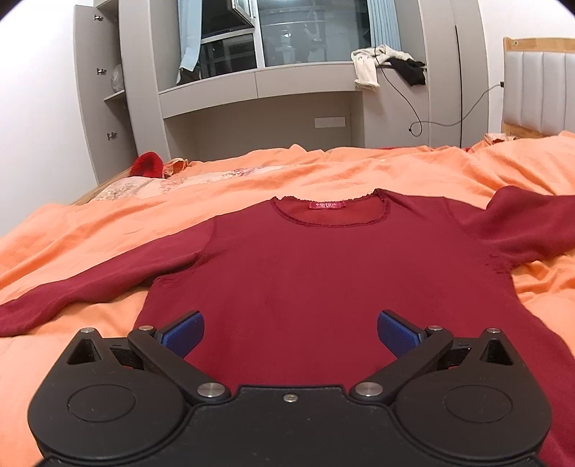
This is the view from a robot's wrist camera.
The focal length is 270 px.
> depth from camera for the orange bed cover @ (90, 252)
380 millimeters
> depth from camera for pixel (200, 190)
555 millimeters
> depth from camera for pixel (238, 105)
1955 millimeters
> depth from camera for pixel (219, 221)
411 millimeters
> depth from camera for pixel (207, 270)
303 millimeters
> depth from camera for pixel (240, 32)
1726 millimeters
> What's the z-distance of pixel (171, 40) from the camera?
1464 millimeters
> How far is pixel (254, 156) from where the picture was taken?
1133 millimeters
